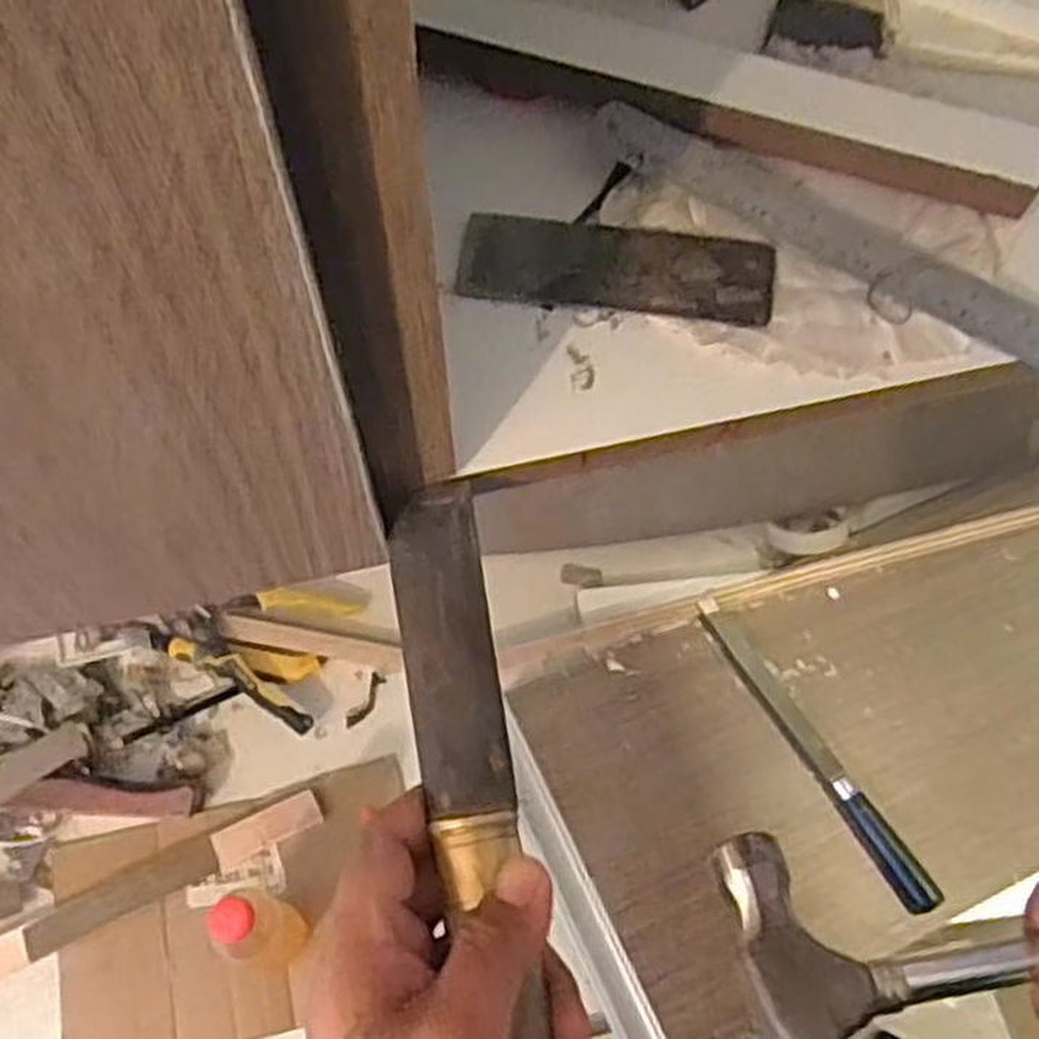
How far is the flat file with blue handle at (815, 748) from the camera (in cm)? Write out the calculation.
Endpoints: (703, 607), (932, 911)
Real size ≈ 34.6 cm
Apparent size = √((932 − 703)² + (911 − 607)²) = 381 px
Focal length ≈ 1020 px
Depth = focal length × real size / apparent size = 1020 × 34.6 / 381 = 92.6 cm
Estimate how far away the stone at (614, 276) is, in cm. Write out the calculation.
Endpoints: (457, 254), (773, 286)
Real size ≈ 13.7 cm
Apparent size = √((773 − 457)² + (286 − 254)²) = 318 px
Depth = focal length × real size / apparent size = 1020 × 13.7 / 318 = 43.9 cm
